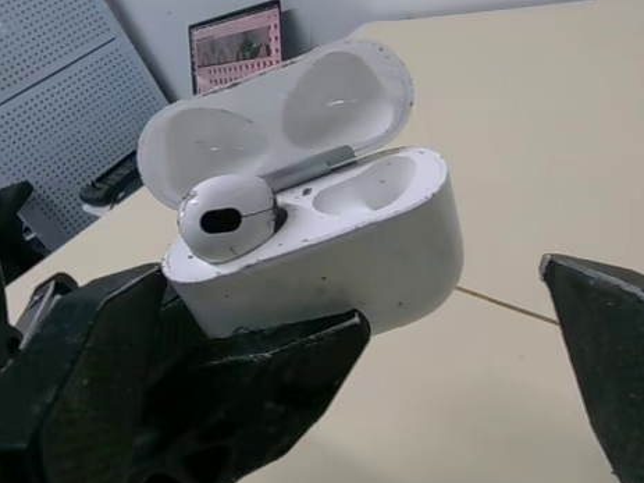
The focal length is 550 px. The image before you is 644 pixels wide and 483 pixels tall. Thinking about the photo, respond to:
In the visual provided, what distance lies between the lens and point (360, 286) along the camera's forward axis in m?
0.093

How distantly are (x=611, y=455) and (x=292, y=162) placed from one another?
0.073 metres

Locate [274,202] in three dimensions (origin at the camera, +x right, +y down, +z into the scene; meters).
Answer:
(-0.008, -0.007, 0.094)

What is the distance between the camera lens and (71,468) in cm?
6.5

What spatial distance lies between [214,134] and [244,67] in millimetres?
910

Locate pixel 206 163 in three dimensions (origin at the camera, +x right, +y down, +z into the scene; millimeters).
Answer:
(-23, -15, 106)

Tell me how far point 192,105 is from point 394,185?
4.1 centimetres

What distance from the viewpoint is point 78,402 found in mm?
65

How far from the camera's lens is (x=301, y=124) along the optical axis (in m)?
0.105

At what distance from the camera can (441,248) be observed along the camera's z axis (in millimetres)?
93

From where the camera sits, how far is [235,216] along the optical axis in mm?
90

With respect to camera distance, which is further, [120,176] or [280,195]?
[120,176]

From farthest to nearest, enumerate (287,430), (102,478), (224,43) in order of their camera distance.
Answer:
(224,43), (287,430), (102,478)

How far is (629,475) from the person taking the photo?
0.260 feet

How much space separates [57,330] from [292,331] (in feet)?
0.125

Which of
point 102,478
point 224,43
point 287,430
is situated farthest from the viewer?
point 224,43

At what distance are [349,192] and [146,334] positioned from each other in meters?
0.043

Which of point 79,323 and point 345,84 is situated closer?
point 79,323

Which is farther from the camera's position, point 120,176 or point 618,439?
point 120,176

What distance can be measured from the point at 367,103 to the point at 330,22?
2.717 feet

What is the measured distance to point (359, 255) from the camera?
0.295 feet

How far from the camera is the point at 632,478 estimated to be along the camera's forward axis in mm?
78

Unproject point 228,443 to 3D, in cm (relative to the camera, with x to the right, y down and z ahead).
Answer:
(-1.6, 3.6, 9.7)
